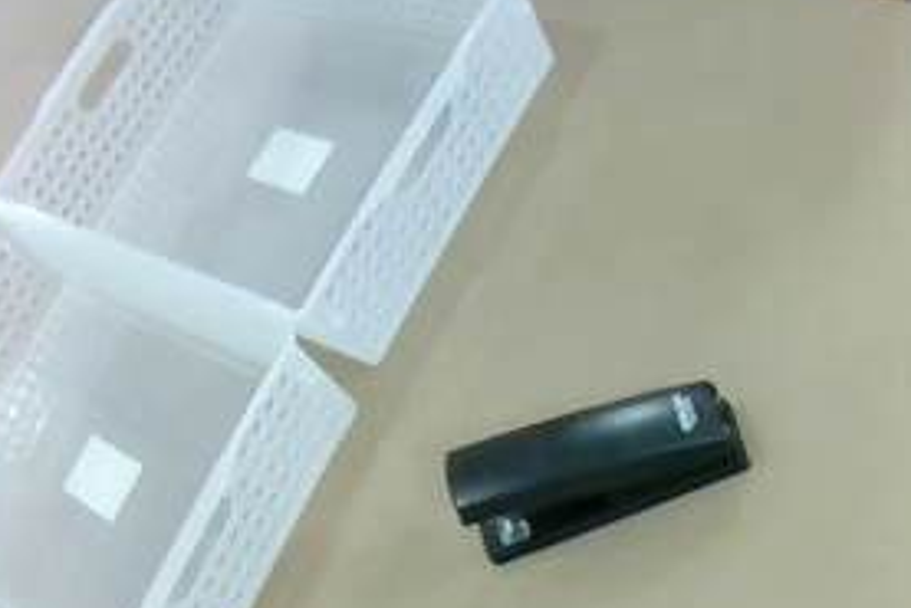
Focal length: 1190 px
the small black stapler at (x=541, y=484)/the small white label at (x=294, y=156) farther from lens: the small white label
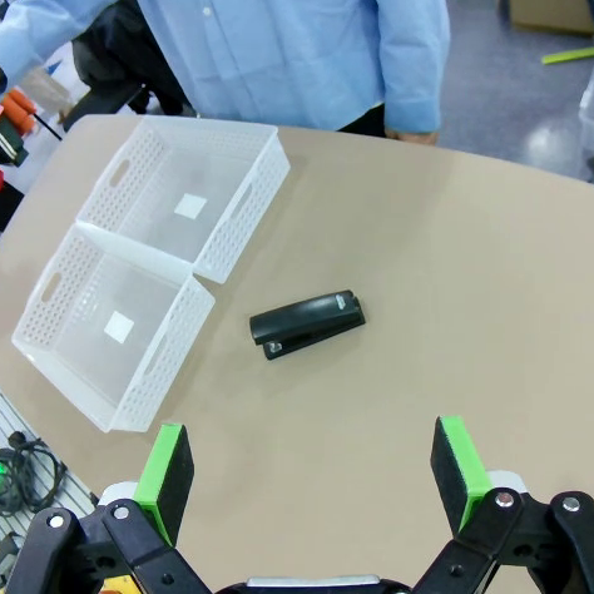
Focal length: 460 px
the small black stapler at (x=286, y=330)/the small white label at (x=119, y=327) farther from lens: the small white label
